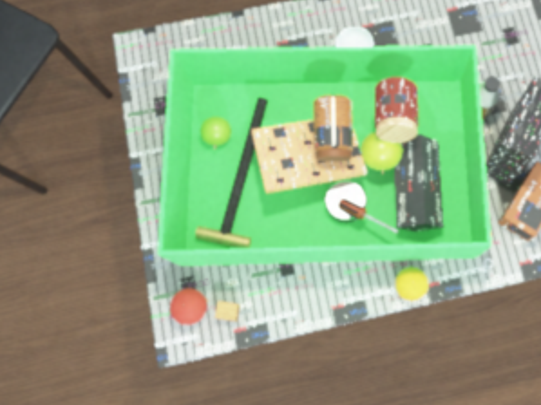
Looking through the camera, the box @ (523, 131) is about 117 cm away.
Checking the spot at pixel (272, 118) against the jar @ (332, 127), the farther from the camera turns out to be the spot at pixel (272, 118).
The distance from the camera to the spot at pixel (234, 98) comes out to 148 cm.
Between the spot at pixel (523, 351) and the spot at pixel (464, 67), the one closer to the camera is the spot at pixel (464, 67).
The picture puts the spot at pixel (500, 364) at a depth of 205 cm.
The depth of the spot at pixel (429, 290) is 134 cm.
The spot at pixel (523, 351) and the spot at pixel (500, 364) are 9 cm apart.
